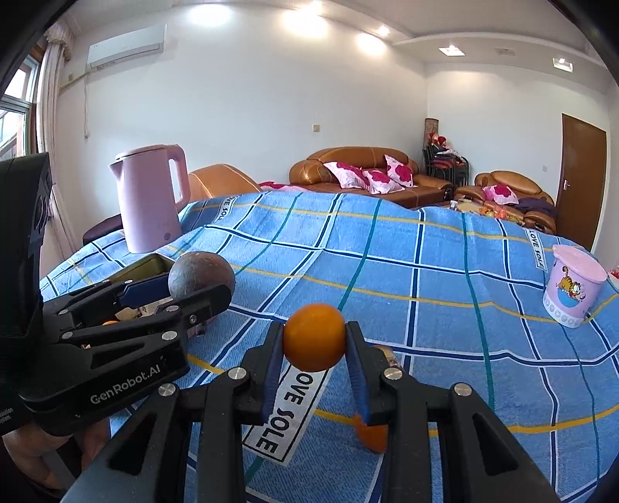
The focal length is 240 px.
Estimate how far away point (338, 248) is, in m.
0.36
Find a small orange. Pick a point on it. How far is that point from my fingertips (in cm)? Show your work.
Where the fingertips would meet: at (314, 331), depth ~ 12.9 cm
Small orange: at (314, 332), depth ~ 10.9 cm
Forward = object depth - fingertip depth = 10.9 - 12.9 = -2.0 cm
Right of the fingertips ~ 0.0 cm
Down from the fingertips ~ -0.5 cm
Distance = sqrt(forward**2 + right**2 + down**2) = sqrt((-2.0)**2 + 0.0**2 + (-0.5)**2) = 2.1 cm
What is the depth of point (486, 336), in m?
0.18
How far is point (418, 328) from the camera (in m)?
0.21
